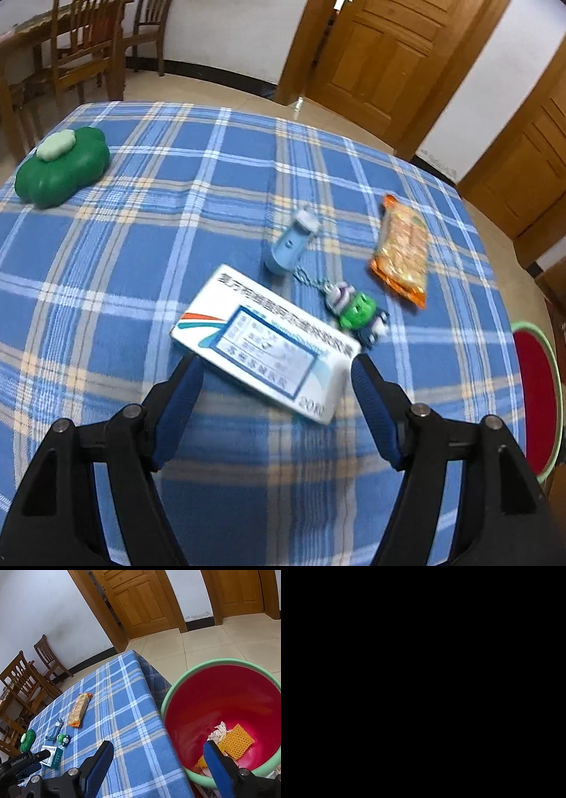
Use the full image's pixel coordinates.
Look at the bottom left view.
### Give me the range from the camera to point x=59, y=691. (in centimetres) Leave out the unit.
202.4

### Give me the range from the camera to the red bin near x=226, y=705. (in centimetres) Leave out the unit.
33.9

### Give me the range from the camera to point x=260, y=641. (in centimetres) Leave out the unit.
100.5

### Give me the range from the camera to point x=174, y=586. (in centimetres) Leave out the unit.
131.9

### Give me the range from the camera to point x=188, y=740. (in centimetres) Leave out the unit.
35.7

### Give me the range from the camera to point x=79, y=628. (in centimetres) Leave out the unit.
184.5

